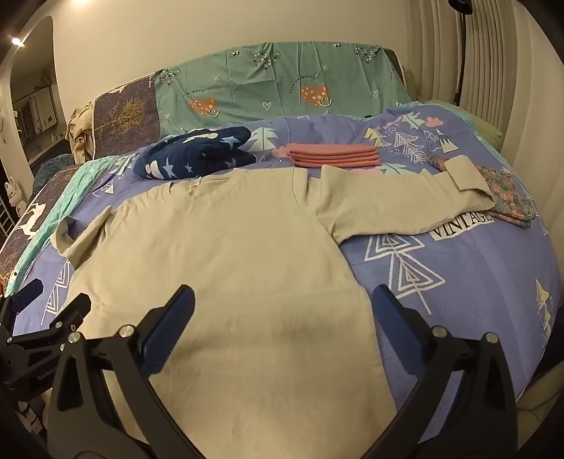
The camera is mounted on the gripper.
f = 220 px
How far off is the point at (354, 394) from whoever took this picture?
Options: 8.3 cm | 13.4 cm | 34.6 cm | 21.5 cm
13.4 cm
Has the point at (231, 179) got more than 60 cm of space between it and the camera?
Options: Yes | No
No
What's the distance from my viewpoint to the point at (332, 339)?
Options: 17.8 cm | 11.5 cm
17.8 cm
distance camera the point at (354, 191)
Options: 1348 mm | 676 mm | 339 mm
339 mm
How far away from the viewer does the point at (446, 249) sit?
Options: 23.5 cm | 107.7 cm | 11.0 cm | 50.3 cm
23.5 cm
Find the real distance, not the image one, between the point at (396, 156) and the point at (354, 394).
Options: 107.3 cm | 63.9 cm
63.9 cm
